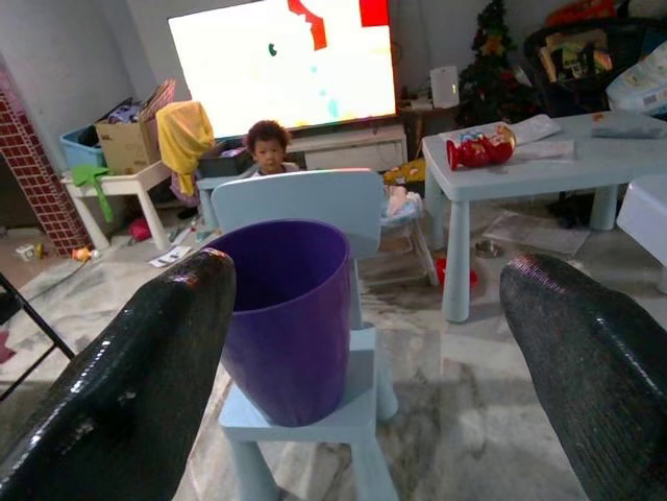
Prompt: Find the distance between pixel <533, 147> and the camera. (Unit: centimeters)
Response: 120.1 centimeters

Prompt: Pixel <596, 464> and pixel <392, 402>: which is further from the camera?
Response: Pixel <392, 402>

Prompt: So how far away from us is pixel <360, 416> in this picture (centimeters)?
Response: 73.0 centimeters

Prompt: which is deeper pixel <482, 423> or pixel <540, 391>
Response: Pixel <482, 423>

Prompt: Looking at this photo, what's the depth of pixel <624, 225> (centimeters)?
Response: 37.4 centimeters

